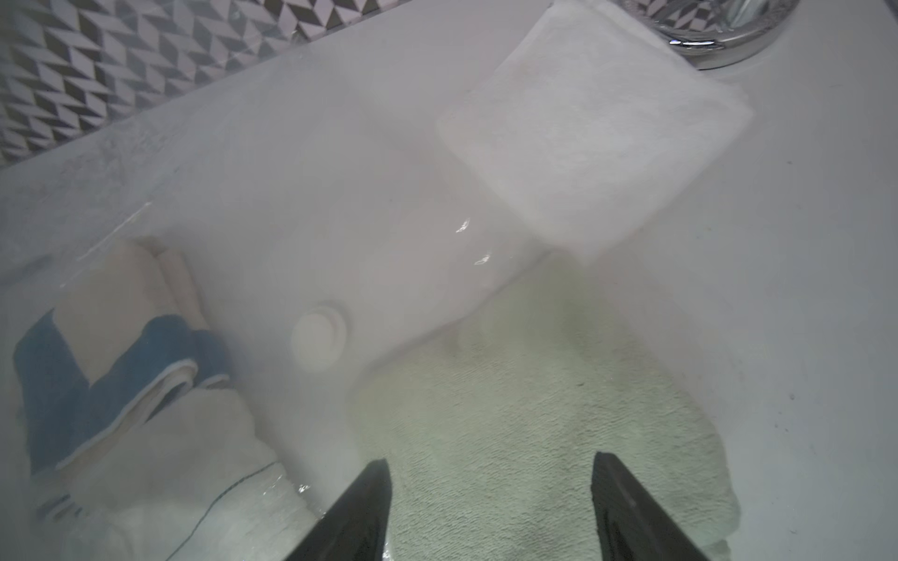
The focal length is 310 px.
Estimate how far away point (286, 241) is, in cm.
30.3
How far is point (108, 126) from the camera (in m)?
0.419
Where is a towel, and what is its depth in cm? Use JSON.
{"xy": [594, 125], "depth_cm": 25.5}
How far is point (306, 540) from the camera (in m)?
0.062
